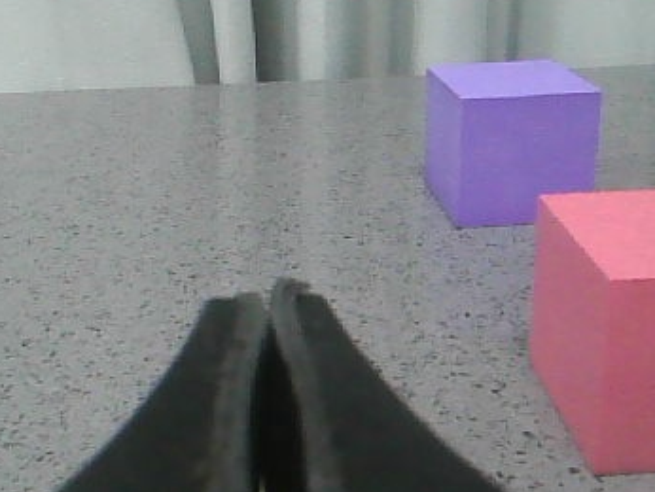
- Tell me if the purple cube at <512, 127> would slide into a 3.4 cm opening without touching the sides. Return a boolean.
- False
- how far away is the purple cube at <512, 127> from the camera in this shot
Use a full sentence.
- Along the camera's viewing axis, the purple cube at <512, 127> is 39.5 cm out.
